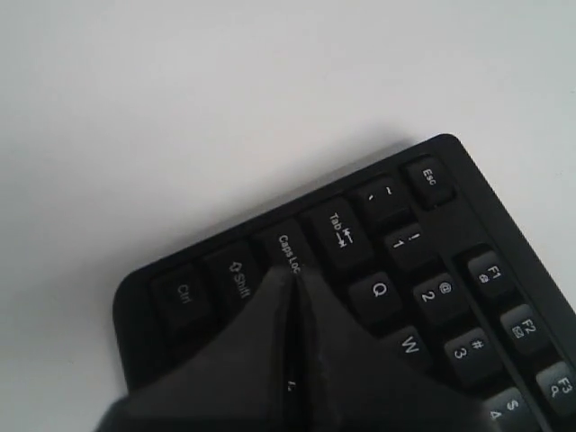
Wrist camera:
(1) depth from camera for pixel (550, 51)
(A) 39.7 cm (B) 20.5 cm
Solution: (B) 20.5 cm
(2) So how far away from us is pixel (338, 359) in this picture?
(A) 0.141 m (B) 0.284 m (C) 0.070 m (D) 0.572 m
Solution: (C) 0.070 m
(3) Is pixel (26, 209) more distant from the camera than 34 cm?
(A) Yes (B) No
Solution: (B) No
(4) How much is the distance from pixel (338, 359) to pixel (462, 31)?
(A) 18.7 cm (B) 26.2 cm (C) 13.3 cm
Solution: (A) 18.7 cm
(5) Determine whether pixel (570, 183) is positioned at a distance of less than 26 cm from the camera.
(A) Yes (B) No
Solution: (A) Yes
